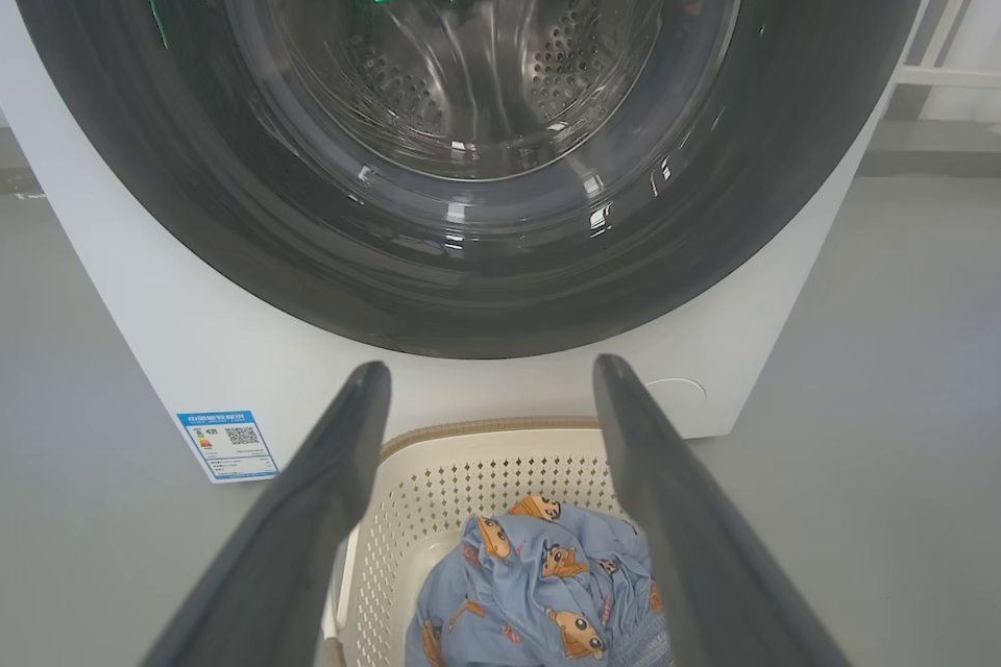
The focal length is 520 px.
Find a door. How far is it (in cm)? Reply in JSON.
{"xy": [464, 262], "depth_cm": 38.1}
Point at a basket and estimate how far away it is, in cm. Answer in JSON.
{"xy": [455, 485], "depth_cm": 48.8}
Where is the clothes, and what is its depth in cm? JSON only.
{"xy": [539, 584], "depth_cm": 38.8}
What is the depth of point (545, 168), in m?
0.394
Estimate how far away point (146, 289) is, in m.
0.377
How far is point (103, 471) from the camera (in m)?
0.560
